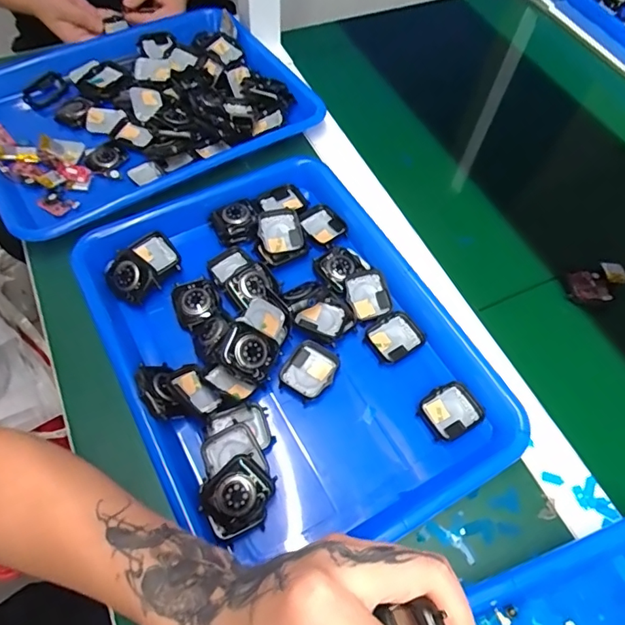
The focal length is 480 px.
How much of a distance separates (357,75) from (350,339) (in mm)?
541

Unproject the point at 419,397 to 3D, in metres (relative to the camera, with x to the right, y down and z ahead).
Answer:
(0.084, 0.067, 0.379)

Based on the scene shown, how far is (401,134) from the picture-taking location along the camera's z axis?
900mm

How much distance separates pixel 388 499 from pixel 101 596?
187 millimetres

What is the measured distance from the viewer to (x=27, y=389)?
0.61m

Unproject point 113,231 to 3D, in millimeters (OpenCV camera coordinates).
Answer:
(-174, -71, 424)

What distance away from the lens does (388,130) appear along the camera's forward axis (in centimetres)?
88.7

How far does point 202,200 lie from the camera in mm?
450

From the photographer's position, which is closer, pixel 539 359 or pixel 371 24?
pixel 539 359

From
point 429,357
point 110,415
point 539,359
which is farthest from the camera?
point 110,415

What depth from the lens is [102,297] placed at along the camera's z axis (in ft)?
1.35

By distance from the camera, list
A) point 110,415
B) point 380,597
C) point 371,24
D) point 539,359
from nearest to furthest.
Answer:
point 380,597 → point 539,359 → point 110,415 → point 371,24

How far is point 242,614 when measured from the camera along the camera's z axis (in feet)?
0.69

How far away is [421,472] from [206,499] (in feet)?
0.50

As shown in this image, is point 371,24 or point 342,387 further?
point 371,24

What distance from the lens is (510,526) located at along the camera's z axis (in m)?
0.34

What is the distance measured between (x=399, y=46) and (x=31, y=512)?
2.483 feet

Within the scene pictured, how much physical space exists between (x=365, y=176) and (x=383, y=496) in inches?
14.46

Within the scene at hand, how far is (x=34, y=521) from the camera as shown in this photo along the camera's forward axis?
0.27 metres

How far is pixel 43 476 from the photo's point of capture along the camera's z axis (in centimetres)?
29.8

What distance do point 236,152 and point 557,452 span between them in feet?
1.28

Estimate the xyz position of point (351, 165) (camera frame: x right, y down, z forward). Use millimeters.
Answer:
(45, -170, 560)
